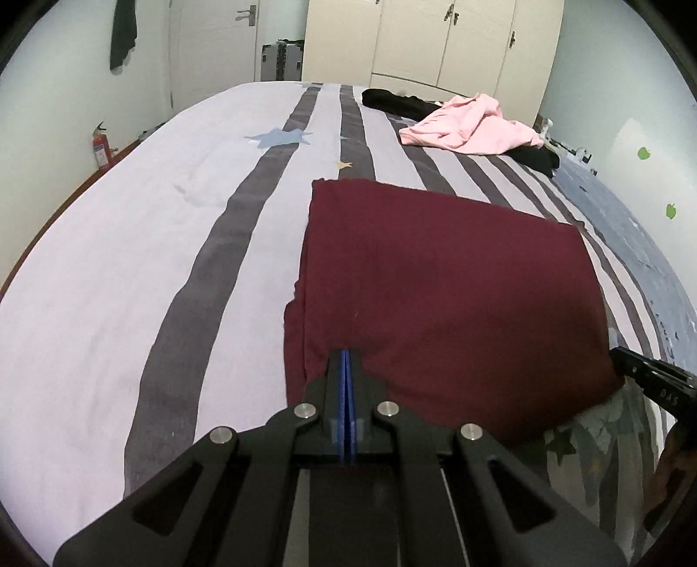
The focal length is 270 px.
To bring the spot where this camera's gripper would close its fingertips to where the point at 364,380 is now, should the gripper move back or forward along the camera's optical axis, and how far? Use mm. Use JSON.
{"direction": "back", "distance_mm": 42}

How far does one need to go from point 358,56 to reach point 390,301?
5.254ft

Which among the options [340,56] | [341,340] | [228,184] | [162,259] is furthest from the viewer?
[340,56]

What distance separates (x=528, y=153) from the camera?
18.85 inches

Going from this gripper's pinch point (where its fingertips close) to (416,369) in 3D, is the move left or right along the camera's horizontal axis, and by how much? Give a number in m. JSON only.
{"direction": "right", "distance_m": 0.036}

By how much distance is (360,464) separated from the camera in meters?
0.06

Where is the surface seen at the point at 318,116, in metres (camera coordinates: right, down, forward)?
(-0.044, -0.330, 0.447)

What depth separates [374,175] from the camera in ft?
0.94

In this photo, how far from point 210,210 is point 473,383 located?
24.2cm

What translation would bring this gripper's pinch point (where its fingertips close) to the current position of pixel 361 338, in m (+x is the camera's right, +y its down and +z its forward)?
(0.010, -0.011, -0.006)

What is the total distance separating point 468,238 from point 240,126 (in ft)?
1.38

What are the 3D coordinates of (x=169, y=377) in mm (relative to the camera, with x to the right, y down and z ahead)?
(-95, 51, 121)

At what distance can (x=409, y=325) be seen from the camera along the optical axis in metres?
0.13

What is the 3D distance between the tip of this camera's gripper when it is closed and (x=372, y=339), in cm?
1.9

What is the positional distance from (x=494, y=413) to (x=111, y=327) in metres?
0.24

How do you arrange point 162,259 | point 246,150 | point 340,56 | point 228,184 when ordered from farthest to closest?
point 340,56
point 246,150
point 228,184
point 162,259

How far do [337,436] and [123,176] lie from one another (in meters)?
0.42

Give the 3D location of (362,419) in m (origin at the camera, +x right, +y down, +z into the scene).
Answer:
(0.006, 0.038, 0.070)

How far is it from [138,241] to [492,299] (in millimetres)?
276

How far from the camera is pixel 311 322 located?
0.405 ft

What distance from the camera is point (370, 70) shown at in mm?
1155

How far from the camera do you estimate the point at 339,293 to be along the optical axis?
0.13m

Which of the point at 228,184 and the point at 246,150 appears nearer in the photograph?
the point at 228,184

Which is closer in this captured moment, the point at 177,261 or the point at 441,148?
the point at 177,261

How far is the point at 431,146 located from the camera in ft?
1.33

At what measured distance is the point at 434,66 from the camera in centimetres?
110.4

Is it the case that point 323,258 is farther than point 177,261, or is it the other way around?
point 177,261
